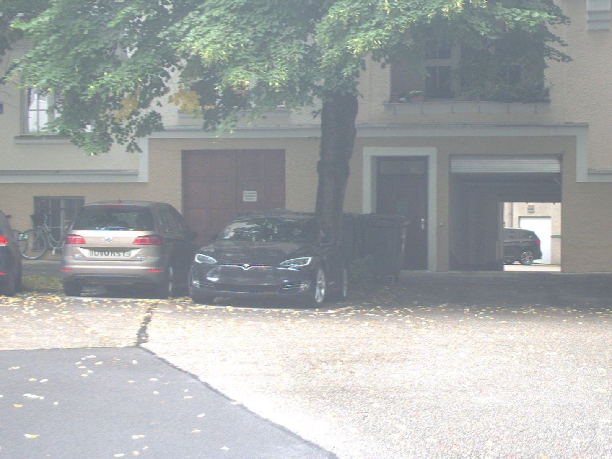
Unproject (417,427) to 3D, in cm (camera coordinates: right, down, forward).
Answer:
(74, 130, 866)

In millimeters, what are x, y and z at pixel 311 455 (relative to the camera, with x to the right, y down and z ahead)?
(33, 1323, 7723)

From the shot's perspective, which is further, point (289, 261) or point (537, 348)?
point (289, 261)

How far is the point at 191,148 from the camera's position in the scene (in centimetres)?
3017

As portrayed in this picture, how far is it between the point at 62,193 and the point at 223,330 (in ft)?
54.5

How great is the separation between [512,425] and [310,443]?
5.18ft

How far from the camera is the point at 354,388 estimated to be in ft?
34.0

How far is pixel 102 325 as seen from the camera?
15666 millimetres

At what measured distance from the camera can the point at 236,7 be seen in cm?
1830

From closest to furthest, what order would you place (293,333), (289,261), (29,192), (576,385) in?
(576,385)
(293,333)
(289,261)
(29,192)

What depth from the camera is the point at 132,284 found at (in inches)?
810

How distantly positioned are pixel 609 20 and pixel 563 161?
10.5 feet

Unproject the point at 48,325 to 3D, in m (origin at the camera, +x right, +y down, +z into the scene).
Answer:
(-3.05, 1.13, 15.51)

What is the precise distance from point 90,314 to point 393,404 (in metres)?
8.07

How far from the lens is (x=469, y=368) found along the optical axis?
1174cm

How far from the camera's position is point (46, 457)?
769 cm

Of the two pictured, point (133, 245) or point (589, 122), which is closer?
point (133, 245)

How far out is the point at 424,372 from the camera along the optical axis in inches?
446

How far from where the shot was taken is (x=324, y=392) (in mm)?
10210

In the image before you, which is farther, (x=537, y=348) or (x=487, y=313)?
(x=487, y=313)

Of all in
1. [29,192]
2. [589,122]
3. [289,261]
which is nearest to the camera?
[289,261]

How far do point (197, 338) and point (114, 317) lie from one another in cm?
249

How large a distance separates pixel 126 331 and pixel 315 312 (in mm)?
3882
